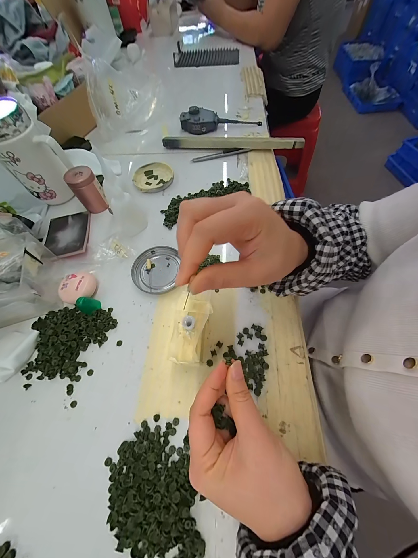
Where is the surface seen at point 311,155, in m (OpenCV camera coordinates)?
(0.636, -0.769, 1.252)

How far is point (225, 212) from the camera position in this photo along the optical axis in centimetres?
14.0

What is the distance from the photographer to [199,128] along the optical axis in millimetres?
465

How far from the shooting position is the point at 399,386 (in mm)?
183

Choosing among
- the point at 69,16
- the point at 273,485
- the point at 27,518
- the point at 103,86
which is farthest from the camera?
the point at 69,16

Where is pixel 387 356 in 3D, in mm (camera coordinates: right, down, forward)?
(175, 76, 197)

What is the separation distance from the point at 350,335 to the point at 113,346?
292 millimetres

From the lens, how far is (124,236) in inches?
13.23

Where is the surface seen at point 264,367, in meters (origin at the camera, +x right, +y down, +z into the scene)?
(0.065, 0.103, 0.235)

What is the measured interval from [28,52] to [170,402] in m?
0.908

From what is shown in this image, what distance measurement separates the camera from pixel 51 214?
0.384 meters

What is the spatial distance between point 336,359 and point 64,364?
1.161 ft

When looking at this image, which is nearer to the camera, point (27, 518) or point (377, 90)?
point (27, 518)

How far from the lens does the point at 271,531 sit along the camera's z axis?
0.131m

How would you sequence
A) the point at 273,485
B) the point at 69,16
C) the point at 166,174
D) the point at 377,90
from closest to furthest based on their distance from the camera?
the point at 273,485 → the point at 166,174 → the point at 69,16 → the point at 377,90

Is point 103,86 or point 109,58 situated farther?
point 109,58

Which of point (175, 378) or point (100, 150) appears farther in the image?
point (100, 150)

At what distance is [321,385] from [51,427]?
0.340 metres

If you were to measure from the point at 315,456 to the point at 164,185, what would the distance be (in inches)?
17.70

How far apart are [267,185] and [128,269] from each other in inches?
11.42

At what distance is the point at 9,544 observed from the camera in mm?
181

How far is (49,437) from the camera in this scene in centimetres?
21.7

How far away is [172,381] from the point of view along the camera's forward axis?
23.8 cm
